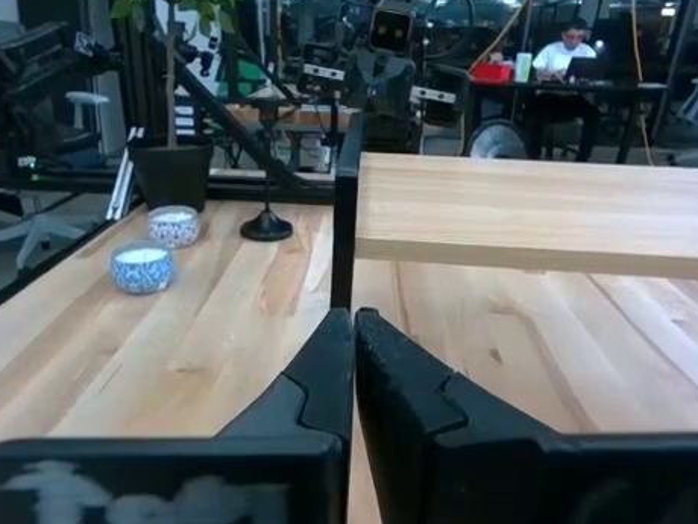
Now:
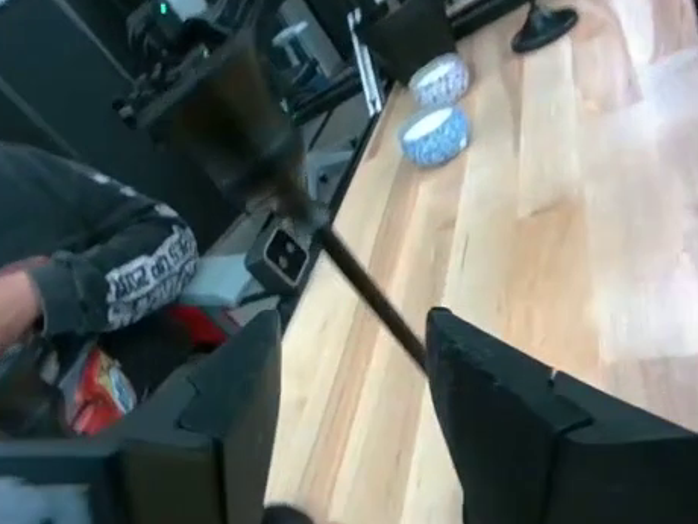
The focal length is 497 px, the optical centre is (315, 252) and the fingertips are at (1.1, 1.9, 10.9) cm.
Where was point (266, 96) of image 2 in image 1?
out of view
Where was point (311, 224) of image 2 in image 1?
out of view
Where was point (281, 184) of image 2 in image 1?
out of view
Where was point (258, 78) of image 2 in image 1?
out of view
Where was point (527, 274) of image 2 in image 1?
[145, 419]
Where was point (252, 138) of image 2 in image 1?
out of view
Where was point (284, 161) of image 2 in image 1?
out of view
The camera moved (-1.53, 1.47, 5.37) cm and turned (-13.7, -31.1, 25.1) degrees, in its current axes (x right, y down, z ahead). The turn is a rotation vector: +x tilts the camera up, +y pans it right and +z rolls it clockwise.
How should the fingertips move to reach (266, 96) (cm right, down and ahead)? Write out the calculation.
Same point in image 1: out of view, so can't triangulate
Estimated depth: about 10.5 cm
Right of the camera = (x - centre x) * depth / focal length = (266 - 315) * 10.5 / 497 = -1.0 cm
Down from the camera = (y - centre y) * depth / focal length = (96 - 252) * 10.5 / 497 = -3.3 cm
Offset = (right, down, depth) - fingertips = (-1.0, -3.3, 10.5) - (1.1, 1.9, 10.9) = (-2.1, -5.2, -0.4) cm
Would closing now pinch that exact spot? no
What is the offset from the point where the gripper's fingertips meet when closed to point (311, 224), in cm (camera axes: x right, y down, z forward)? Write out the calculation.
Same point in image 1: out of view, so can't triangulate
Estimated depth: about 12.1 cm
Right of the camera = (x - centre x) * depth / focal length = (311 - 315) * 12.1 / 497 = -0.1 cm
Down from the camera = (y - centre y) * depth / focal length = (224 - 252) * 12.1 / 497 = -0.7 cm
Offset = (right, down, depth) - fingertips = (-0.1, -0.7, 12.1) - (1.1, 1.9, 10.9) = (-1.2, -2.6, 1.2) cm
Would closing now pinch that exact spot? no
